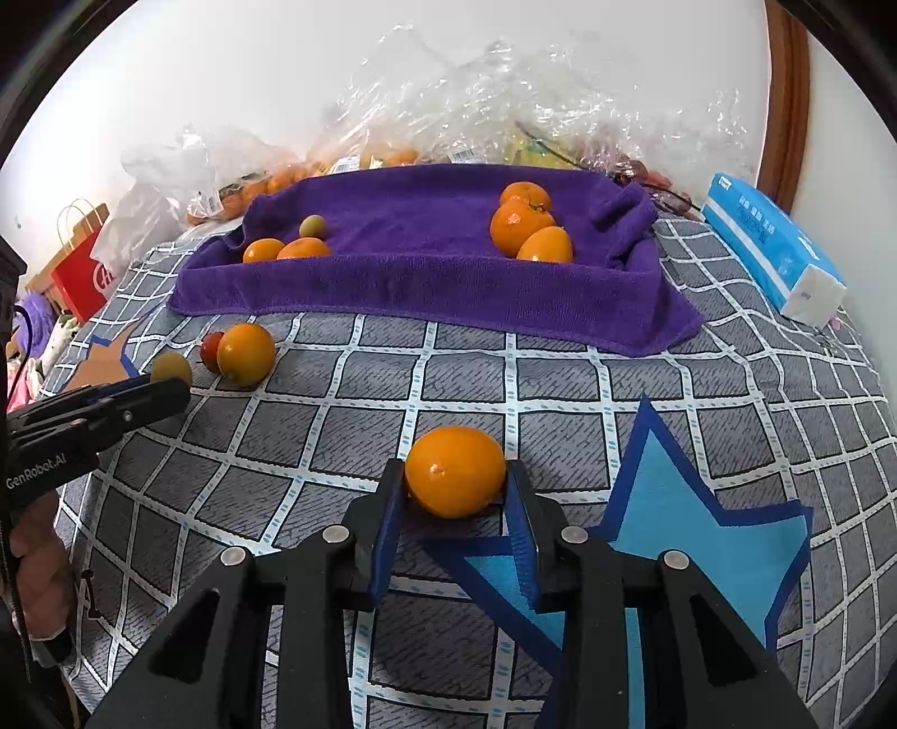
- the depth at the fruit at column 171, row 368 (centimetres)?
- 13.3 cm.
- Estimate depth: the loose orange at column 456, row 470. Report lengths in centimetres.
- 10.3 cm.
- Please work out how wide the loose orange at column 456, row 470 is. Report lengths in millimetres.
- 33 mm.
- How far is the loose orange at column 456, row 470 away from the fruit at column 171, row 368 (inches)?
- 6.0 in.
